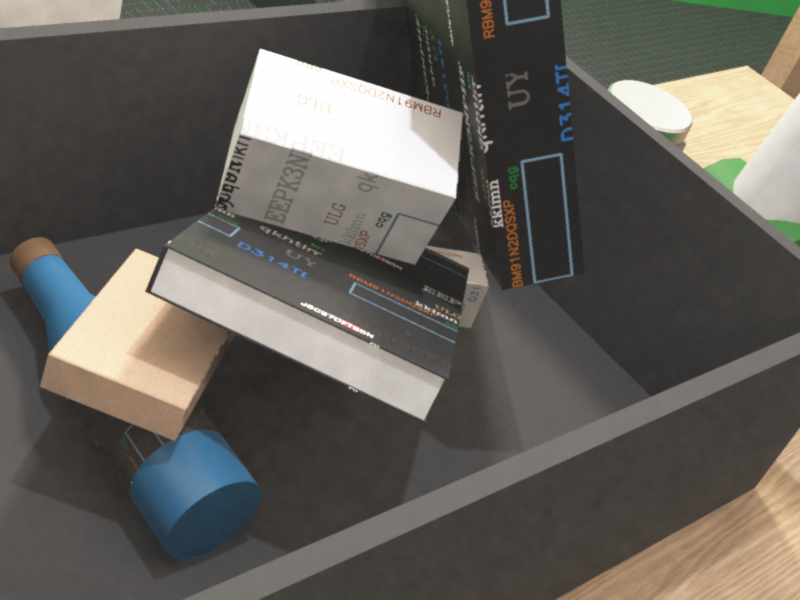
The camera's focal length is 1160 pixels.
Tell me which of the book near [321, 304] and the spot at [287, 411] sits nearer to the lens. book near [321, 304]
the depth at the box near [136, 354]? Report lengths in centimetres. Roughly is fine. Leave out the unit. 62
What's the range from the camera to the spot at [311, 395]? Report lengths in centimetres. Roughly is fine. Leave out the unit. 77
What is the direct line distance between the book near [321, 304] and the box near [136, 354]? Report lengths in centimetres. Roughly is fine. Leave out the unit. 10
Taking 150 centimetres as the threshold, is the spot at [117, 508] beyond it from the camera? nope
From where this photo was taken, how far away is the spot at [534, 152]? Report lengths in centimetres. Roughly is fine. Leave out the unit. 65
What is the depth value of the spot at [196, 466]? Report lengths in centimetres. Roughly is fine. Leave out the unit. 62
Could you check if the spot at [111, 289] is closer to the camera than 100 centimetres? yep
